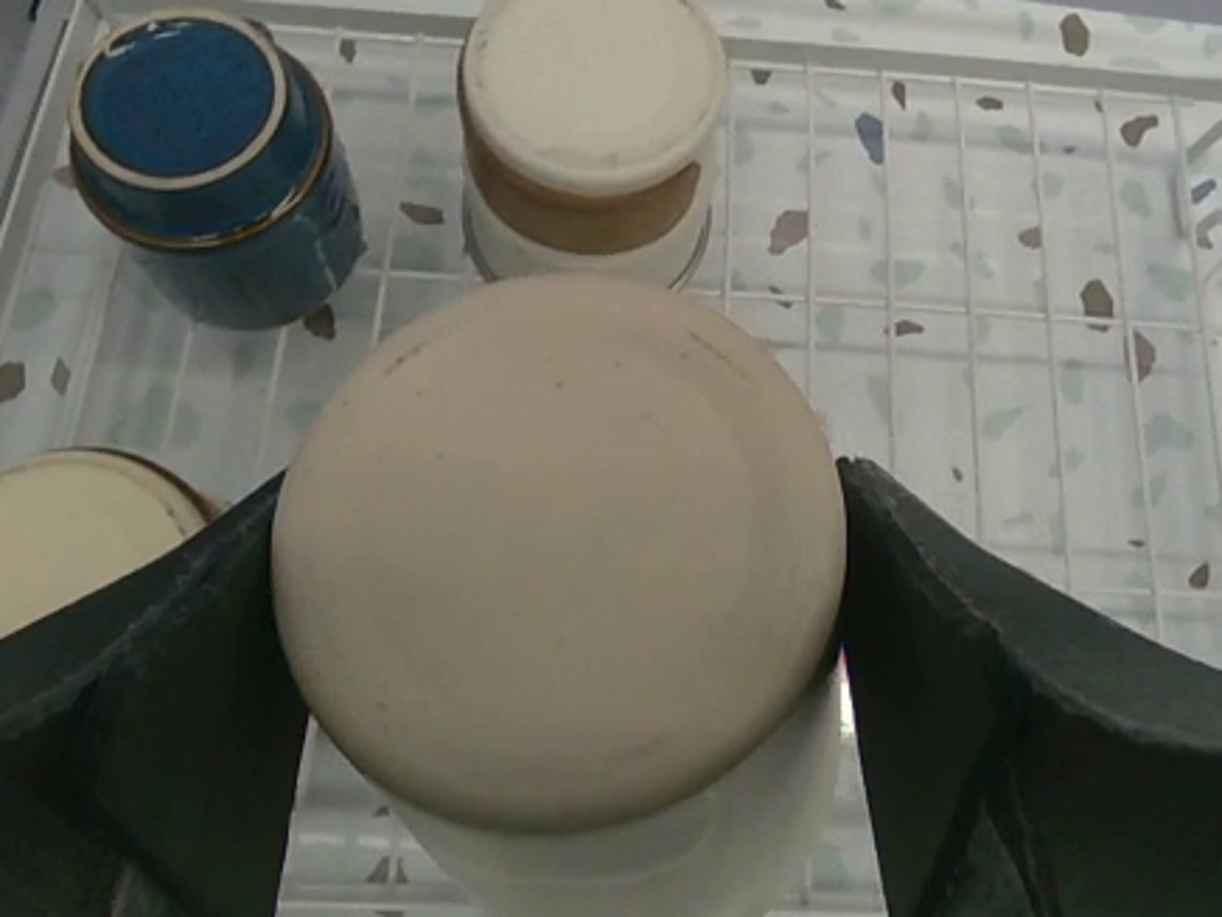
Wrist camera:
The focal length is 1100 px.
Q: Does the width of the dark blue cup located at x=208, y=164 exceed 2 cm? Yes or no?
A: Yes.
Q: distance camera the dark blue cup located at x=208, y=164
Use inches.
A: 10.0
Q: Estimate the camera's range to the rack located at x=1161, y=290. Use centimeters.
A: 40.5
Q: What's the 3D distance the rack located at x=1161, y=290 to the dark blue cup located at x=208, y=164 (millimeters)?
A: 331
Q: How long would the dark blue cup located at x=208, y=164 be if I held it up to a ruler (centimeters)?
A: 9.1
